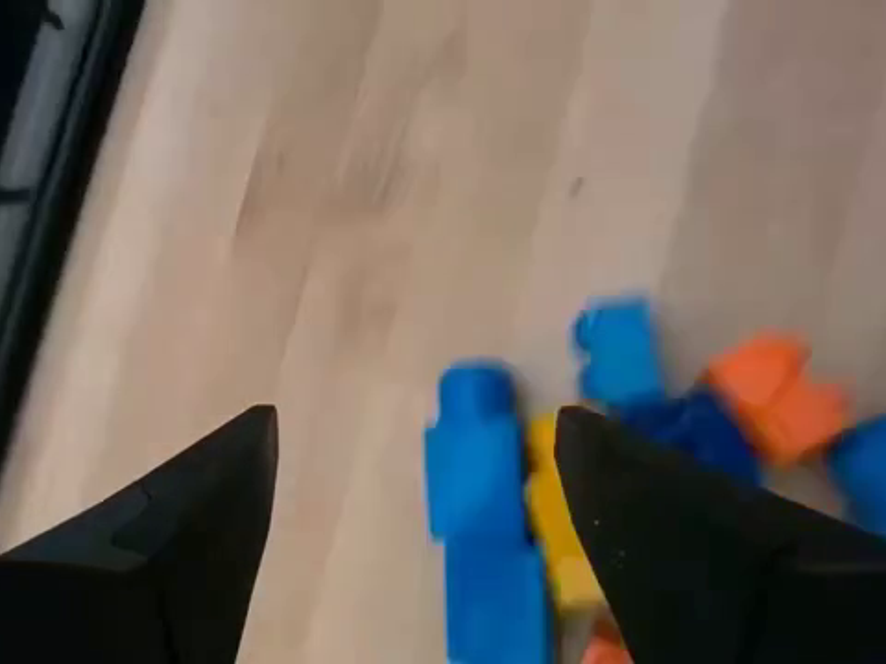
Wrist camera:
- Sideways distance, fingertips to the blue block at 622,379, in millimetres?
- Right 69 millimetres
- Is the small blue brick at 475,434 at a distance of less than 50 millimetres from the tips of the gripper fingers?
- Nope
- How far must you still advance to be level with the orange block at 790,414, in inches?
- 1.9 inches
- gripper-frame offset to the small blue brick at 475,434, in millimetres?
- Right 27 millimetres / down 39 millimetres / forward 73 millimetres
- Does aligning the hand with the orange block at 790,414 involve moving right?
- Yep
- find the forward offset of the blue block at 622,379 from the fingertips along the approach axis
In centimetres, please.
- 6.9 centimetres
